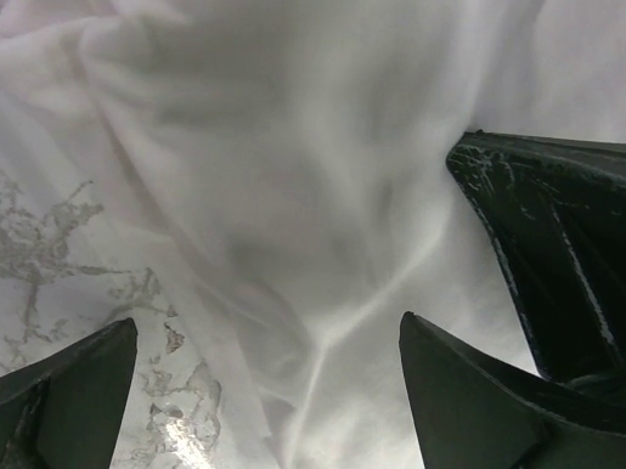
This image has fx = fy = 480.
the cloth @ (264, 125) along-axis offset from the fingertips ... 0.02 metres
